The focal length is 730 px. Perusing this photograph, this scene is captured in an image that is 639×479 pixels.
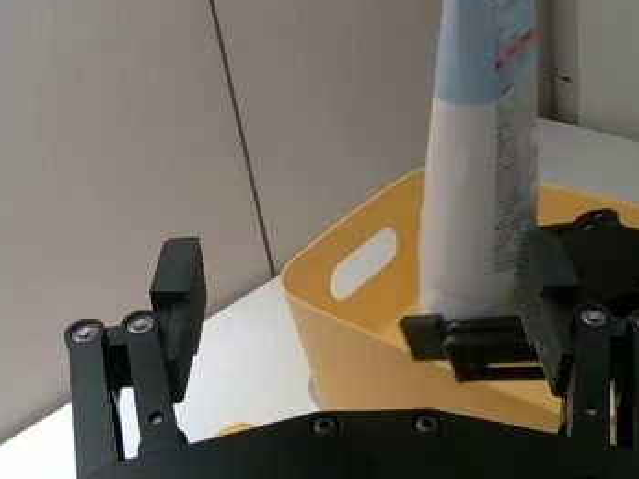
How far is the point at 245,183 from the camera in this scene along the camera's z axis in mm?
619

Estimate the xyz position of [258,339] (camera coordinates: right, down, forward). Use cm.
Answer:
(-5.1, 8.3, 62.2)

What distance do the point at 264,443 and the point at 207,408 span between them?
45.6 cm

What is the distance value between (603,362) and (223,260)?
515 mm

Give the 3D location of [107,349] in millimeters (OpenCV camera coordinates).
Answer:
(-44, 22, 153)

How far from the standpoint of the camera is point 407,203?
0.579 meters

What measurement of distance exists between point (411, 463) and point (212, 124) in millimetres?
481

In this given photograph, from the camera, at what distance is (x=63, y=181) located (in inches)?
19.68

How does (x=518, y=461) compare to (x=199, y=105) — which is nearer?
(x=518, y=461)

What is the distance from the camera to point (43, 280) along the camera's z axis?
0.521 meters

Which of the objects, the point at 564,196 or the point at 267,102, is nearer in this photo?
the point at 564,196

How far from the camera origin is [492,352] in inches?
10.91

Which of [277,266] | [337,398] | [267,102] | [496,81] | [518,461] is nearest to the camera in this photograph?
[518,461]

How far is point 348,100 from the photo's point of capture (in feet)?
2.194

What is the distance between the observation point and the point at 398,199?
1.874ft

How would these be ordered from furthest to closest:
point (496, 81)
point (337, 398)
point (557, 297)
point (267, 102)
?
point (267, 102) > point (337, 398) > point (496, 81) > point (557, 297)

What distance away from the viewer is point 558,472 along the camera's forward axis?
0.371 feet

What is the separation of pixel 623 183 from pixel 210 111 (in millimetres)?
459

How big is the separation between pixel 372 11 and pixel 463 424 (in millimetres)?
574

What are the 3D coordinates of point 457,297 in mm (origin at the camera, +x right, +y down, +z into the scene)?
(54, 22, 286)

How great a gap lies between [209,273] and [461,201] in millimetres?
400

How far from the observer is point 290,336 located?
0.623m

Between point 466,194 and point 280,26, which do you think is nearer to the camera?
point 466,194
